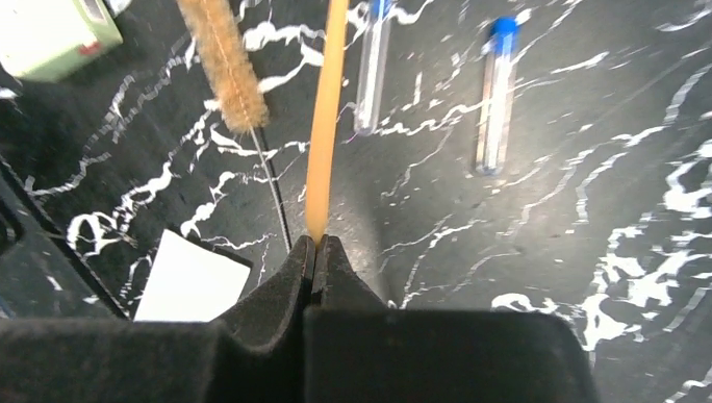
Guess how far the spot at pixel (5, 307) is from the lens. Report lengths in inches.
approximately 12 inches
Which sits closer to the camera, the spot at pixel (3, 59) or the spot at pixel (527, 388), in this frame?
the spot at pixel (527, 388)
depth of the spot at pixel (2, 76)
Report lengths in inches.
approximately 11 inches
